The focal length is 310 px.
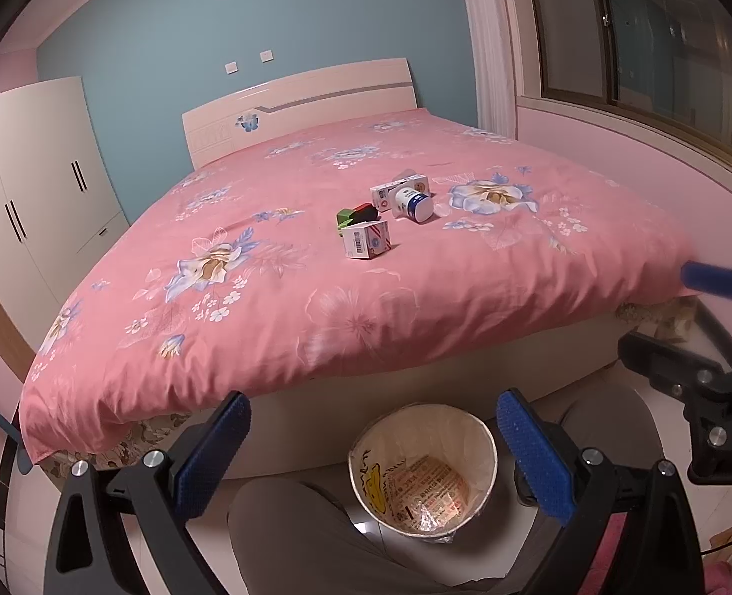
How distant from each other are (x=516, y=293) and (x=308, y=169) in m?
0.905

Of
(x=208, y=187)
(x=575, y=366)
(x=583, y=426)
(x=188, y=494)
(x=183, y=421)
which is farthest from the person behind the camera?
(x=208, y=187)

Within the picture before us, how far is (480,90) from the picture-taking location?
1.881 meters

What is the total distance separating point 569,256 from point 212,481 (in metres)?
0.484

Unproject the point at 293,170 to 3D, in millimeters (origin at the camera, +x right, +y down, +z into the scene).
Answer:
(-274, -482, 1071)

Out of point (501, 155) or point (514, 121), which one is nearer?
point (501, 155)

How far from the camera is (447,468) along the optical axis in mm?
653

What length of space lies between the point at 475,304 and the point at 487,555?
0.609 m

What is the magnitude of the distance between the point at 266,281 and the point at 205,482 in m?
0.390

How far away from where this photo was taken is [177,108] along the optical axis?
67.89 inches

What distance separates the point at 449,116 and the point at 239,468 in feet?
8.659

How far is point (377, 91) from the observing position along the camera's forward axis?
1.945 m

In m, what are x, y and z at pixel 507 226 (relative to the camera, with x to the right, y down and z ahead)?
(0.227, -0.117, 0.451)

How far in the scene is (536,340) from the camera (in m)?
0.571

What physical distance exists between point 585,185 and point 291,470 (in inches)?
42.25

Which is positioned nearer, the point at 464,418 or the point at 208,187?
the point at 464,418

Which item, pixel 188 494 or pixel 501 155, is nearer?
pixel 188 494

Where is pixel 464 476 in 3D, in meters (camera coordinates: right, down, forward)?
(0.228, 0.419, 0.605)

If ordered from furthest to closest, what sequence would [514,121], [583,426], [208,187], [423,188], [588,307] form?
[514,121] > [208,187] > [423,188] > [588,307] > [583,426]

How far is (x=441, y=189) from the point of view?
25.55 inches

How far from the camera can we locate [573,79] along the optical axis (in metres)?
1.240

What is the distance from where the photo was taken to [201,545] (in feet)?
1.828

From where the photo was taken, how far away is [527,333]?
40.3 cm
